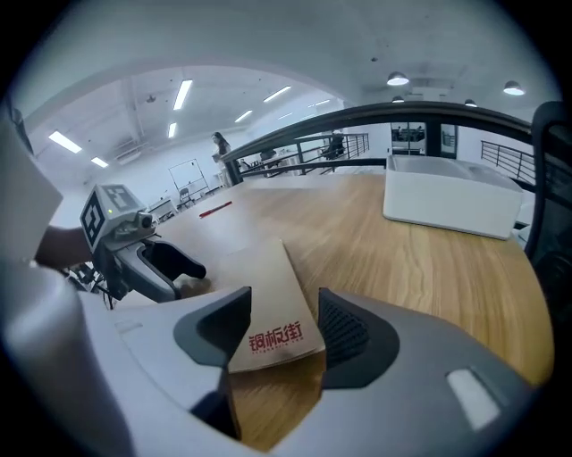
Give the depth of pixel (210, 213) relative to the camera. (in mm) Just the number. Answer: 490
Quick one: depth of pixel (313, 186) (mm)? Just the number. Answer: 452
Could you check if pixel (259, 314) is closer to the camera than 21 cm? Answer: yes
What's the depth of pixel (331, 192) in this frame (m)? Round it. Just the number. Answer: 0.36
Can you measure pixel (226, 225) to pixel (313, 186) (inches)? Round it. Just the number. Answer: 12
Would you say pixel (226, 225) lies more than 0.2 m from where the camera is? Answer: yes
